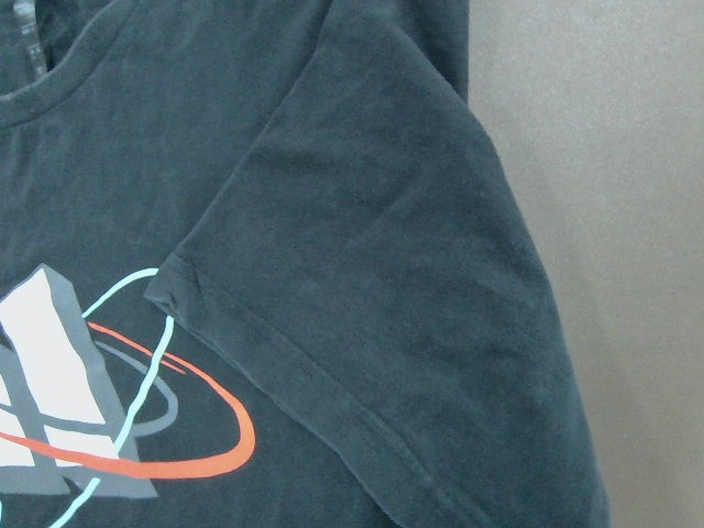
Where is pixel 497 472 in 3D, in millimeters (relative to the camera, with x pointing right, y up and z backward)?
(49, -71, -172)

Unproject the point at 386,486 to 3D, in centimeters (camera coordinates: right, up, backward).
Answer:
(1.2, -8.3, -18.9)

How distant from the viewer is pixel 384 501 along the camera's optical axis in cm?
18.8

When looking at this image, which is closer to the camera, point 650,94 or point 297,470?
point 650,94

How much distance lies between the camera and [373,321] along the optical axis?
201 millimetres

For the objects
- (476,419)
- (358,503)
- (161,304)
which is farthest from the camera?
(161,304)

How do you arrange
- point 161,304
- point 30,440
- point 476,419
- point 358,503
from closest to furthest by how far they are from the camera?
point 476,419 → point 358,503 → point 161,304 → point 30,440

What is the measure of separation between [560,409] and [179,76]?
219mm

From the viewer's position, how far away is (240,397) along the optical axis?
22.6cm

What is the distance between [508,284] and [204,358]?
0.453ft

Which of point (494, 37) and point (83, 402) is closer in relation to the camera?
point (494, 37)

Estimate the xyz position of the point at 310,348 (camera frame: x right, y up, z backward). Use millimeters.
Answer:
(-18, -35, -209)

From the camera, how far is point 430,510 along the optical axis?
17.8 centimetres

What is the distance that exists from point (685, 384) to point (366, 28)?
0.595 feet

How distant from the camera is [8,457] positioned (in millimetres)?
262

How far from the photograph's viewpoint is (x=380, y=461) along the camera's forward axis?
19.2 centimetres

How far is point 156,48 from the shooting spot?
248 mm

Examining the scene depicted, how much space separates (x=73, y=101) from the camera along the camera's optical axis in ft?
0.848

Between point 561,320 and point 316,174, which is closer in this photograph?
point 561,320

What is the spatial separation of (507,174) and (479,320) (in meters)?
0.061

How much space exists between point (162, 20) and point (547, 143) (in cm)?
19.0

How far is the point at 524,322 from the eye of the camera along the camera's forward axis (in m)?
0.180

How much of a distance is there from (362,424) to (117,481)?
0.430 ft
